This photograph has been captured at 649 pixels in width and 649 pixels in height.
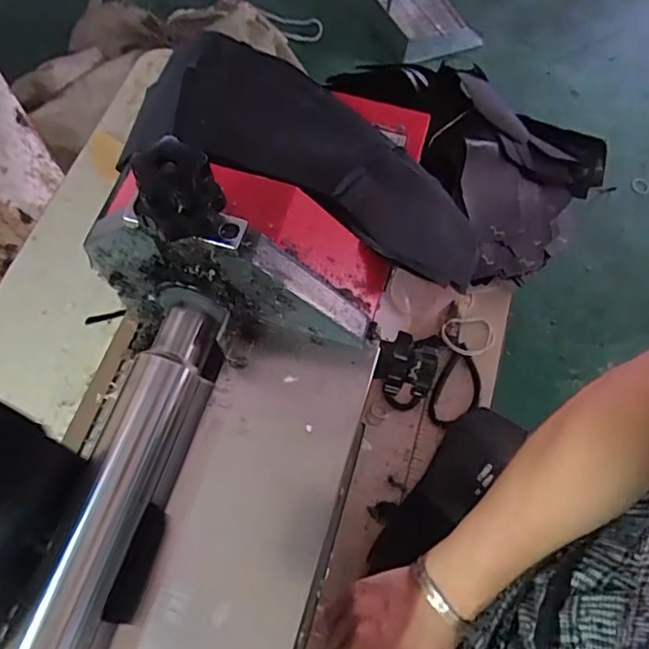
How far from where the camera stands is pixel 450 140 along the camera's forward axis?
60.0cm

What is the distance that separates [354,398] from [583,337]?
1353 mm

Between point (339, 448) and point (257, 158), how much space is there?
22.7 cm

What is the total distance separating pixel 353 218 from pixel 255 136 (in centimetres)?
10.8

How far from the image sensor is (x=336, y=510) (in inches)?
14.00

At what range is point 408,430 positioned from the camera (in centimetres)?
56.0

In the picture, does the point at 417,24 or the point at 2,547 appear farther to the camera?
the point at 417,24

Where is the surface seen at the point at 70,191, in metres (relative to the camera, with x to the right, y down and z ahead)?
(-0.297, -0.155, 0.645)

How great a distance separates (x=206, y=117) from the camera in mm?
426

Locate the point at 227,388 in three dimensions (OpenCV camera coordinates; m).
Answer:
(-0.065, 0.042, 0.367)

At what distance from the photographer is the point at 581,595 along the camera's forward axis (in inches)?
13.42

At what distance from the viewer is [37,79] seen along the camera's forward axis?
128.9 cm

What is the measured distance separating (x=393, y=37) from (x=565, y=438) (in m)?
1.80

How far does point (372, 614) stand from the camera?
0.40 m

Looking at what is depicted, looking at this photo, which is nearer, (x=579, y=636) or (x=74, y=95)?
(x=579, y=636)

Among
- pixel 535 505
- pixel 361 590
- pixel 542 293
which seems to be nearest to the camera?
pixel 535 505

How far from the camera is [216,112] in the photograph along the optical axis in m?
0.43

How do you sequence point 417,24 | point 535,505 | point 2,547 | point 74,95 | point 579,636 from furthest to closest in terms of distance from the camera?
point 417,24 > point 74,95 > point 535,505 > point 579,636 > point 2,547

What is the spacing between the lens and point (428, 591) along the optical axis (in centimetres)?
40.0

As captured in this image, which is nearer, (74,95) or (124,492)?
(124,492)

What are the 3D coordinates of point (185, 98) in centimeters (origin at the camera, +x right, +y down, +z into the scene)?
(-10.8, -17.6, 42.8)

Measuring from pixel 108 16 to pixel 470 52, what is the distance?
1290 mm
